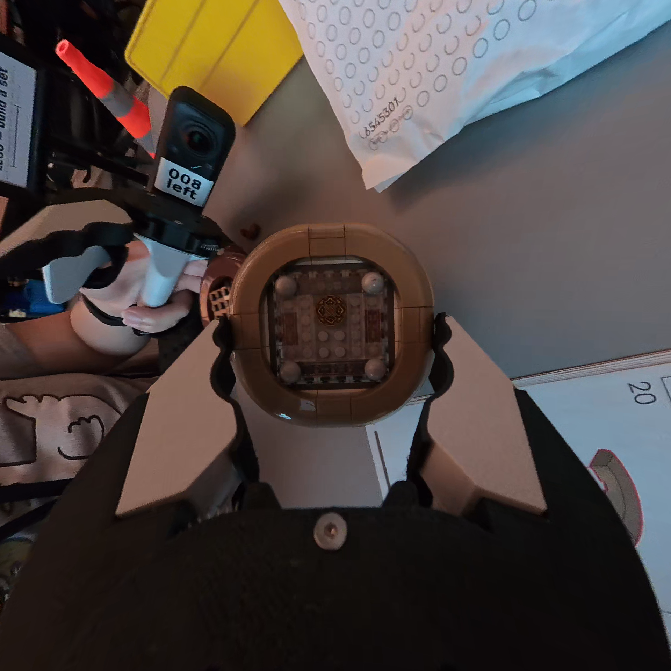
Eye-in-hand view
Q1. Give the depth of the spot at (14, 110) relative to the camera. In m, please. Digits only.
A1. 0.479

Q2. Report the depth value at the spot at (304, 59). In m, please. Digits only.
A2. 0.240

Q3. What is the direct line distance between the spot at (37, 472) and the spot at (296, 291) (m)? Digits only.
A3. 0.380

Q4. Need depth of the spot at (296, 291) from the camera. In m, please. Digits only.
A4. 0.129

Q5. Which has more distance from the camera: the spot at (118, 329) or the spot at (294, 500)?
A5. spot at (118, 329)

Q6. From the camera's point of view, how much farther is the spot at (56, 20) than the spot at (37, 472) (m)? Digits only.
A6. 1.668

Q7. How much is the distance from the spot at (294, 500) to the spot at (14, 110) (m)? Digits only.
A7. 0.769

